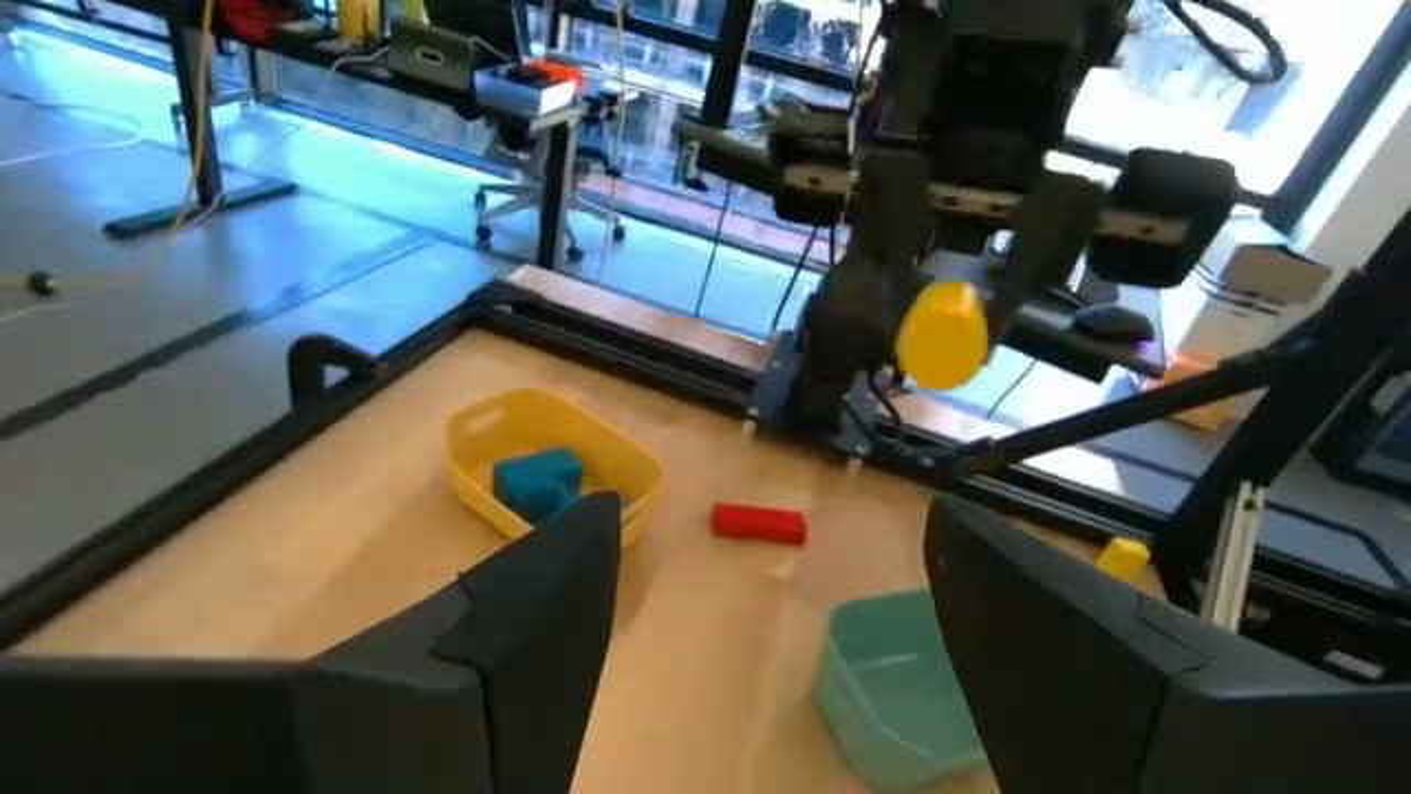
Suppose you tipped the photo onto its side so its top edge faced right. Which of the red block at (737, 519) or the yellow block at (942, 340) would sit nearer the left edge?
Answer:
the red block
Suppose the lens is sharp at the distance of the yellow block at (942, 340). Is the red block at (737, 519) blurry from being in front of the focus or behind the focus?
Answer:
behind the focus
